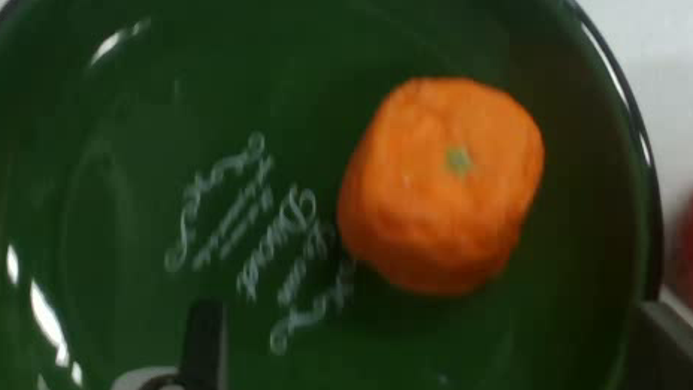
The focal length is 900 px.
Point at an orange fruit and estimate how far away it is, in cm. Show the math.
Position in the image: (444, 186)
Edge pixels: (400, 287), (479, 83)
Apparent span = sqrt((479 - 400)^2 + (287 - 83)^2) = 219 px
True span: about 6.4 cm
Depth = focal length * true span / apparent span = 900 * 6.4 / 219 = 26.3 cm
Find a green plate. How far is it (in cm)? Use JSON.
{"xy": [91, 105], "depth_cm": 31.1}
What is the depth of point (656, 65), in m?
0.298
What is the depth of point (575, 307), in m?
0.271
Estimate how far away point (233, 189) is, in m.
0.302
